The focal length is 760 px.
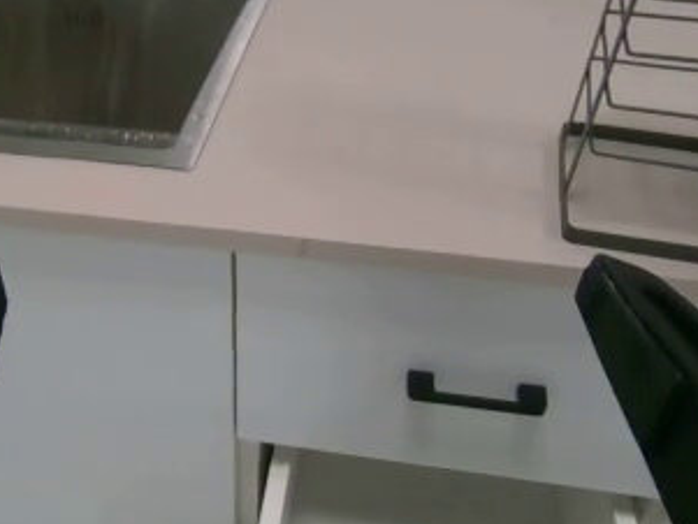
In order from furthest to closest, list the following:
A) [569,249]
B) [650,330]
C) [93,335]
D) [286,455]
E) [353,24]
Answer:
[353,24], [286,455], [93,335], [569,249], [650,330]

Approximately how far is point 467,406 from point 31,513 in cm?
46.7

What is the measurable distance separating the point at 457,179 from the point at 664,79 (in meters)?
0.290

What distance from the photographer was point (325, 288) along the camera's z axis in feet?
1.731

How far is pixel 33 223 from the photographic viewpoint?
49.2cm

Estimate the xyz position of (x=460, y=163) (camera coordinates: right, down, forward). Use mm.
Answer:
(78, -71, 581)

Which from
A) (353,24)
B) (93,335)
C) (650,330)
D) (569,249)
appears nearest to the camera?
(650,330)

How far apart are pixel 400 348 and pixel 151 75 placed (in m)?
0.504

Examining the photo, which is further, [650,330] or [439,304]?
[439,304]

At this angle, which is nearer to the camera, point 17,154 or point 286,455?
point 17,154

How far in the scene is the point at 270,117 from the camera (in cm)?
61.7

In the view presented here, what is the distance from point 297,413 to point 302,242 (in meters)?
0.181

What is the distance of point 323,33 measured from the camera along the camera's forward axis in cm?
77.4

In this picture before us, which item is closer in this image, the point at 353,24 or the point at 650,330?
the point at 650,330

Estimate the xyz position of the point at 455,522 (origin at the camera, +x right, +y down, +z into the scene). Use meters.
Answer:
(0.109, 0.271, 0.790)

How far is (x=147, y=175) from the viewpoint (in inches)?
21.01

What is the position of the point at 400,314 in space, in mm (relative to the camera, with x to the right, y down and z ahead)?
(34, 37, 539)

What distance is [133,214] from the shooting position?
0.492 metres

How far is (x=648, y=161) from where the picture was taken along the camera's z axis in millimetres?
598

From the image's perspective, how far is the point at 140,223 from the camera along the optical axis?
487 millimetres

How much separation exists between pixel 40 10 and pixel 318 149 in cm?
47.4

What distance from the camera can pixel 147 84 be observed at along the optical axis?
0.889 metres

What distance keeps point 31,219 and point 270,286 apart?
0.168 metres
